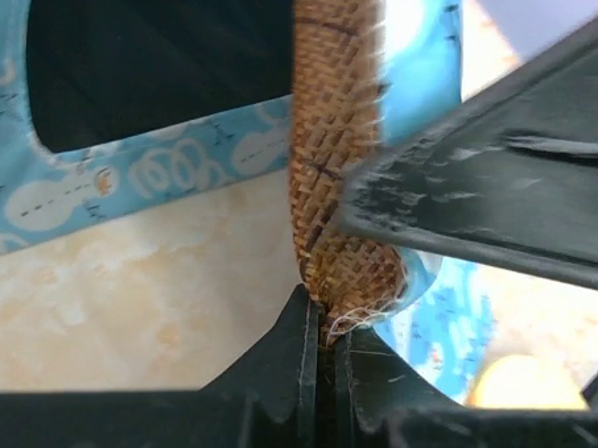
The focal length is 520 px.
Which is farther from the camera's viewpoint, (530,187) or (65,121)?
(65,121)

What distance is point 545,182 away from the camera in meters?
0.091

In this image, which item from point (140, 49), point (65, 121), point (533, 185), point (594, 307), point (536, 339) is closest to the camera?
point (533, 185)

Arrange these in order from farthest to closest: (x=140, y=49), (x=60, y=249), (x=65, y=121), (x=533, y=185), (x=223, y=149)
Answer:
(x=140, y=49)
(x=223, y=149)
(x=60, y=249)
(x=65, y=121)
(x=533, y=185)

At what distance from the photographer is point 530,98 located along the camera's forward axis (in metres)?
0.092

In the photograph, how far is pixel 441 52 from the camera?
0.102 meters

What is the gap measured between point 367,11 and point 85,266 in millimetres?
272

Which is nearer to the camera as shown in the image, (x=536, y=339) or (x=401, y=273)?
(x=401, y=273)

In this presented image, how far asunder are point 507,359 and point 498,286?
99mm

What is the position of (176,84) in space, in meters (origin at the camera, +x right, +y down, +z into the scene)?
(-0.089, -0.102, 0.383)

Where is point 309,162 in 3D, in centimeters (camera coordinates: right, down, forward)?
(0.2, -1.4, 11.6)

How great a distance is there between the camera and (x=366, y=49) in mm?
101

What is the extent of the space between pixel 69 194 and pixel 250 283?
0.127m

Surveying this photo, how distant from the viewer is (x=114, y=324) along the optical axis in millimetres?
312

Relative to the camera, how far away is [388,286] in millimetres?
106

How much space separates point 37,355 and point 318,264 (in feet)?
0.782

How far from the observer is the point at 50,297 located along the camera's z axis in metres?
0.305

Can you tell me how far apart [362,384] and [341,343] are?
0.021 meters

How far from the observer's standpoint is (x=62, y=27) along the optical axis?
14.30 inches

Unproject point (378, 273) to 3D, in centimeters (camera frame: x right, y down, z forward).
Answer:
(1.7, 1.0, 10.7)

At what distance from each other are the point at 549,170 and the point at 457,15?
3.7 centimetres

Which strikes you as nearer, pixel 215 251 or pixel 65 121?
pixel 65 121

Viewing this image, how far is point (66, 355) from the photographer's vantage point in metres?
0.295
